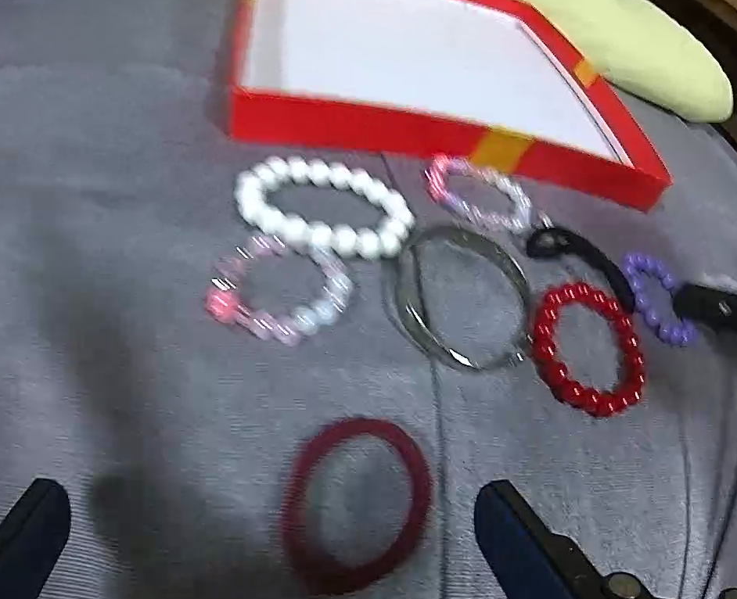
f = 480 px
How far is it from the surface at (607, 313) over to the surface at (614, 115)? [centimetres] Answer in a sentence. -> The surface at (607, 313) and the surface at (614, 115) are 19.4 cm apart.
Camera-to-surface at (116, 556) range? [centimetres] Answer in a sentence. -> The picture puts the surface at (116, 556) at a depth of 10.3 cm.
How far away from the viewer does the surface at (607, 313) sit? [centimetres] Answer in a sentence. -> The distance from the camera to the surface at (607, 313) is 20.4 cm.
